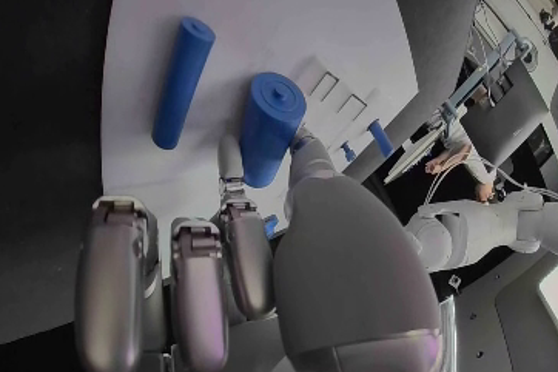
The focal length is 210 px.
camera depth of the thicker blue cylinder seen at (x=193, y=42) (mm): 62
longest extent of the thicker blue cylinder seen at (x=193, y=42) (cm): 5
